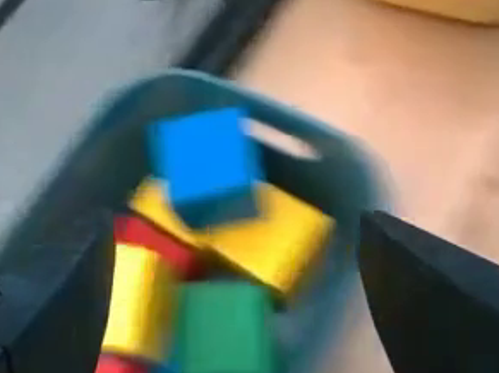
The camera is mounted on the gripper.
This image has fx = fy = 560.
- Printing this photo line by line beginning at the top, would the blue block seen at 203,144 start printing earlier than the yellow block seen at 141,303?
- Yes.
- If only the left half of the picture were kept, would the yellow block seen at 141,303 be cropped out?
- No.
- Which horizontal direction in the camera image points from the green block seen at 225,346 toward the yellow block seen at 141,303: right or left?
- Left.
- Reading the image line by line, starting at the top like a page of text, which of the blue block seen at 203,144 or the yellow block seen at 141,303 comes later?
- The yellow block.
